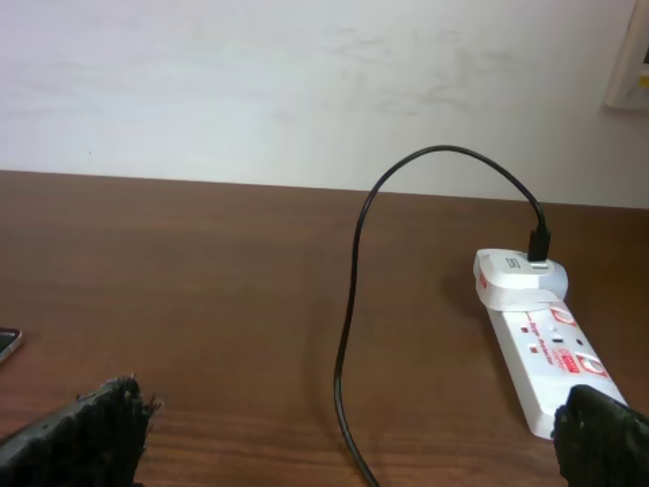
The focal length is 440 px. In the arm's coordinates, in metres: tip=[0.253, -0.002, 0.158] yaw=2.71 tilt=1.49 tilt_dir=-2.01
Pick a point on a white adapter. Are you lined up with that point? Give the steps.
White adapter: pixel (550, 356)
Where the gripper would land if lowered straight down: below the picture
Offset right in the picture ≈ 0.149 m
Offset up in the picture ≈ 0.173 m
Picture right, in the arm's axes = (cos(yaw), sin(yaw)) = (cos(2.71), sin(2.71)) = (-0.908, 0.418)
Picture up, in the arm's axes = (-sin(yaw), cos(yaw)) = (-0.418, -0.908)
Move = offset right × picture right + offset up × picture up = 0.149 × (-0.908, 0.418) + 0.173 × (-0.418, -0.908) = (-0.208, -0.095) m
Goal = tip + move = (0.253, -0.002) + (-0.208, -0.095) = (0.045, -0.097) m
Distance to move = √((-0.208)² + (-0.095)²) = 0.229 m
Lined up (within 0.02 m)? 0.229 ≥ 0.02, so no
